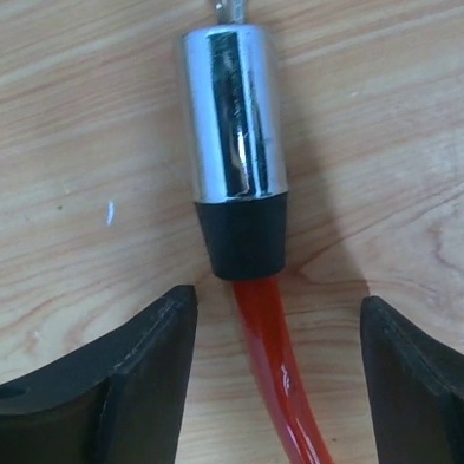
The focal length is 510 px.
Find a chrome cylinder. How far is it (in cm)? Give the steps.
Pixel: (227, 57)
Opposite edges: (223, 25), (240, 201)
Size in pixels = sqrt((240 - 223)^2 + (201 - 25)^2) = 177 px
Actual size ≈ 4.1 cm
Depth = focal length * actual size / size in pixels = 510 * 4.1 / 177 = 11.8 cm
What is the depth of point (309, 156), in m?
0.14
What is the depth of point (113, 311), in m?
0.16
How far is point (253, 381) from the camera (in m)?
0.16
